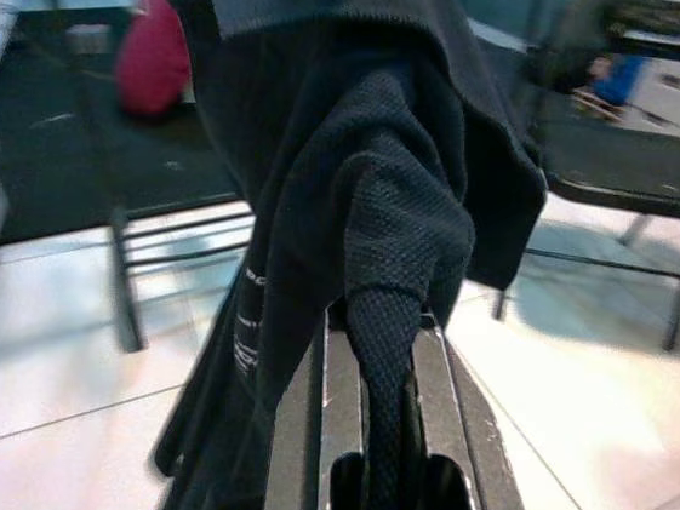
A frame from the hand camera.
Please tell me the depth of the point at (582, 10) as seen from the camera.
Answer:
Relative to the camera, the point at (582, 10) sits at a depth of 102.3 centimetres.
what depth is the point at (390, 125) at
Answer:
The point at (390, 125) lies at roughly 10.5 centimetres from the camera.
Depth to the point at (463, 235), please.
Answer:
Seen from the camera, the point at (463, 235) lies at a depth of 9.9 centimetres.
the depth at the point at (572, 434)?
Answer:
In camera coordinates, the point at (572, 434) has a depth of 96.4 centimetres.
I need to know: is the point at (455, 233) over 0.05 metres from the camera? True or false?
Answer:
true
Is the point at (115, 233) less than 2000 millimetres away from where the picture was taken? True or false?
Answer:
true
